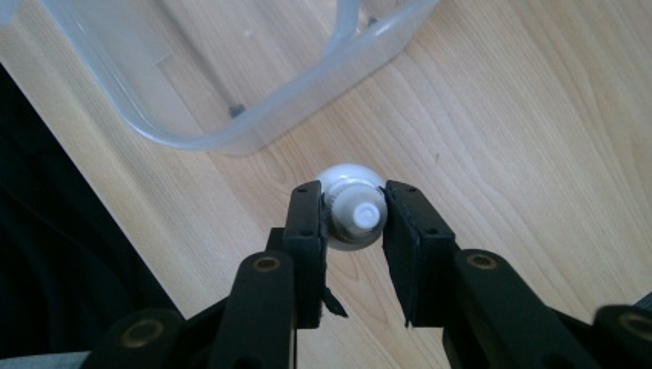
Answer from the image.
In the actual world, the box at (231, 139) is how far from the point at (232, 203)?
[A] 0.06 m
[B] 0.10 m
[B]
Tell me the distance from the viewpoint to the box at (231, 139).
[A] 0.15 m
[B] 0.10 m
[C] 0.07 m
[A]
Estimate depth: the point at (551, 143).
[A] 0.05 m
[B] 0.15 m
[C] 0.08 m
[D] 0.25 m
[D]
Is the separation between the point at (498, 160) and the camera under 0.6 m?
[A] No
[B] Yes
[B]
